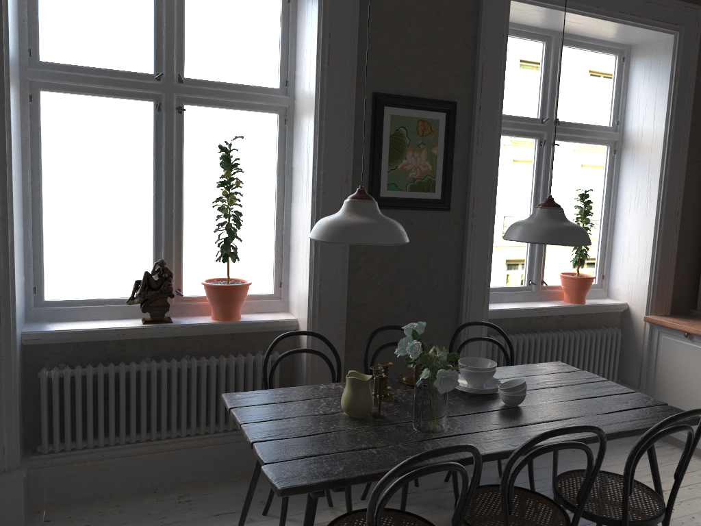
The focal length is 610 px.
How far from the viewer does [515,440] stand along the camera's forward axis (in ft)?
7.56

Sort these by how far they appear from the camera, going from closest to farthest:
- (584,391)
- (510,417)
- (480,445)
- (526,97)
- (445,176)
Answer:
1. (480,445)
2. (510,417)
3. (584,391)
4. (445,176)
5. (526,97)

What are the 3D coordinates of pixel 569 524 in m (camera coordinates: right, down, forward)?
(0.71, 0.97, 2.25)

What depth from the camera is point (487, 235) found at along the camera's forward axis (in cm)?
362

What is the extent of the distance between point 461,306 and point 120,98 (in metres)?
2.19

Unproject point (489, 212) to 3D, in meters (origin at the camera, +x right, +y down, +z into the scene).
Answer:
(0.67, -0.30, 3.60)

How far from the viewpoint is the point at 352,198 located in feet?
7.32

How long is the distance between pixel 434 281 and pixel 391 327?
0.43 meters

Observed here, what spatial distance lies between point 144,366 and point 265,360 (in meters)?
0.63

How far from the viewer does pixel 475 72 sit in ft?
11.4

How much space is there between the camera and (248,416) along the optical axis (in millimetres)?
2408

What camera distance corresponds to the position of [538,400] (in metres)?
2.77

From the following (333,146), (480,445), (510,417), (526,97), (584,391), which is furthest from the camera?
(526,97)

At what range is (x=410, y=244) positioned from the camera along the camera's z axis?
3.44 m

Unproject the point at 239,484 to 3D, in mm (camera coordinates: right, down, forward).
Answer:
(-752, 1218, 3335)

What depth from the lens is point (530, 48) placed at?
8312mm

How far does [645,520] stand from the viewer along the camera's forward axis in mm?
2304

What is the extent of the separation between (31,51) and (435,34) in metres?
2.03

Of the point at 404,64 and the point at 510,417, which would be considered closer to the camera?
the point at 510,417

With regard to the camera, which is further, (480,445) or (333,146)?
(333,146)

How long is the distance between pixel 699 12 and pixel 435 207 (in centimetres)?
238

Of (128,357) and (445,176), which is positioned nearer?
(128,357)

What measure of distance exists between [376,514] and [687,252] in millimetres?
3544
